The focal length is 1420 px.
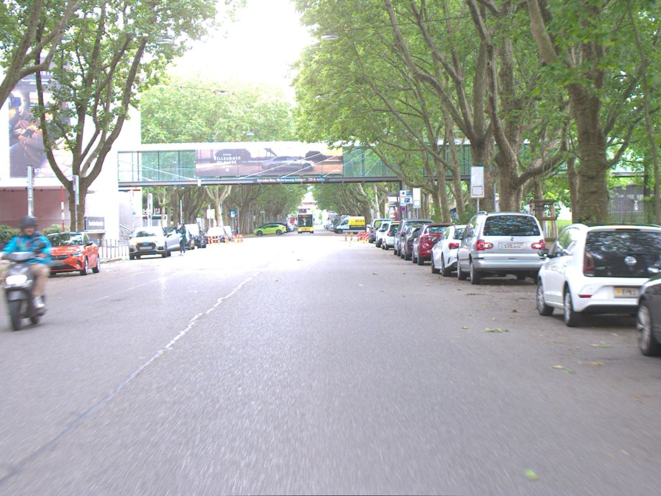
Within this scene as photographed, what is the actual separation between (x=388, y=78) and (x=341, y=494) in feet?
224

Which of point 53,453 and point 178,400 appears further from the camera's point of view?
point 178,400

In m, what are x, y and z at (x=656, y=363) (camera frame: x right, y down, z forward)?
(3.41, 1.20, 14.83)

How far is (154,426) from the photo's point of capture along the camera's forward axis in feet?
33.8

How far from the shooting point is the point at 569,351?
16.0 meters

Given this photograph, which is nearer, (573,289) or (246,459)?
(246,459)

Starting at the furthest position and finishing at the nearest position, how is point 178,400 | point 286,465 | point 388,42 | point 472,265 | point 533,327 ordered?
point 388,42, point 472,265, point 533,327, point 178,400, point 286,465

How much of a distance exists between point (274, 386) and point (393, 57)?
6419cm

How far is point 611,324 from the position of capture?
20552 mm

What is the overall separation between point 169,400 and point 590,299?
906cm

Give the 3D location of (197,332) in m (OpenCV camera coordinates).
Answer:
(-1.75, 1.11, 18.66)

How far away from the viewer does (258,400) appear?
11.7 metres

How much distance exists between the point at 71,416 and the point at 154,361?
4009 mm

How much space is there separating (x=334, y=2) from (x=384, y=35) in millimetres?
8367

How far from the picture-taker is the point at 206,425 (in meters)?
10.3

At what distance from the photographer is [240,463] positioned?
870 cm

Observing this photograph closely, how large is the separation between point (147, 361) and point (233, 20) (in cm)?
5148

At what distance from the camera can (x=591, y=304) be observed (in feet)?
63.7

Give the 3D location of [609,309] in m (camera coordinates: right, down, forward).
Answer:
(3.82, 0.84, 19.37)

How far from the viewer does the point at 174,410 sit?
11.2 metres

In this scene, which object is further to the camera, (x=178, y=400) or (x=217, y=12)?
(x=217, y=12)

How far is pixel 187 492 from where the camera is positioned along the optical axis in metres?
7.90

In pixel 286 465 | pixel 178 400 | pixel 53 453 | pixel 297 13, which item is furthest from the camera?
pixel 297 13
